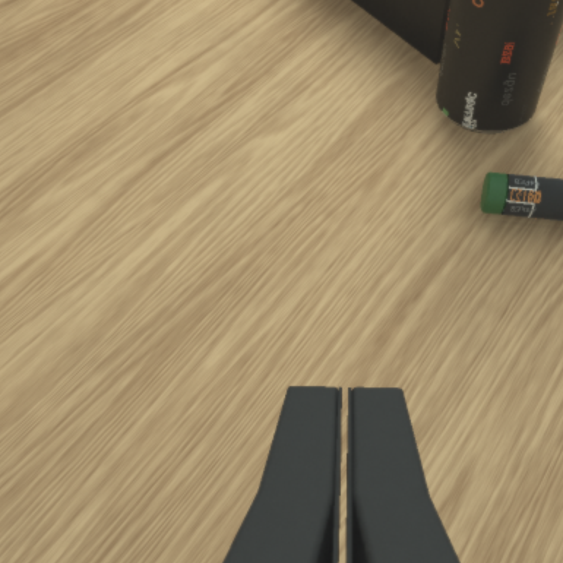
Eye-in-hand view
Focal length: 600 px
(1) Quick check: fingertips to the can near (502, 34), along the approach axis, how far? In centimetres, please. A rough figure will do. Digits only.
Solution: 20
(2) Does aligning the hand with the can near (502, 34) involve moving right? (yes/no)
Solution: yes
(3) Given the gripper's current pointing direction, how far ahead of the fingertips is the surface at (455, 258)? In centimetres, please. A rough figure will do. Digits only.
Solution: 16
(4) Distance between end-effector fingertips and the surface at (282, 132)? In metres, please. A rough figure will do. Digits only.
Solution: 0.23
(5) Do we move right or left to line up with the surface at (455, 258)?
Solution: right
